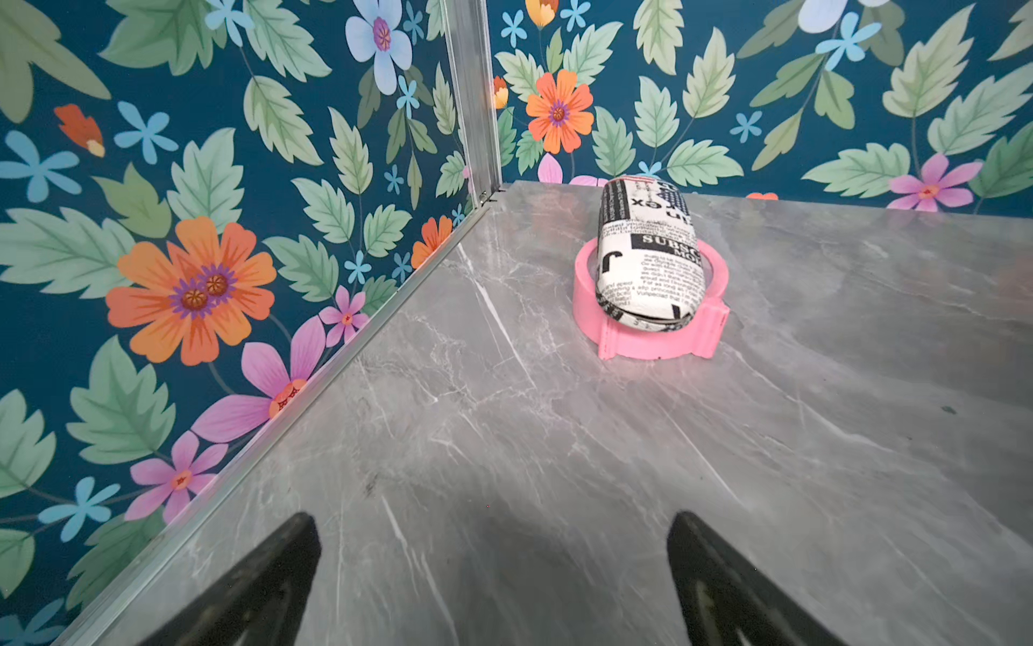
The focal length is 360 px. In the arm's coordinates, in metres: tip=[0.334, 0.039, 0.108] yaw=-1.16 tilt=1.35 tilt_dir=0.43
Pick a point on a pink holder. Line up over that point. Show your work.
Pink holder: pixel (636, 344)
Going straight down, the gripper lands at: (520, 635)
Error right in the image: about 0.087 m
Error up in the image: about 0.141 m
Image right, in the arm's axes = (cos(yaw), sin(yaw)) = (cos(-1.16), sin(-1.16)) = (0.399, -0.917)
Image up, in the arm's axes = (-sin(yaw), cos(yaw)) = (0.917, 0.399)
Move = error right * image right + error up * image up = 0.087 * (0.399, -0.917) + 0.141 * (0.917, 0.399) = (0.164, -0.024) m
New position = tip + move = (0.334, 0.039) + (0.164, -0.024) = (0.498, 0.015) m
Distance to move = sqrt(0.164^2 + (-0.024)^2) = 0.166 m
Lined up to begin with (within 0.02 m)? 0.166 >= 0.02, so no
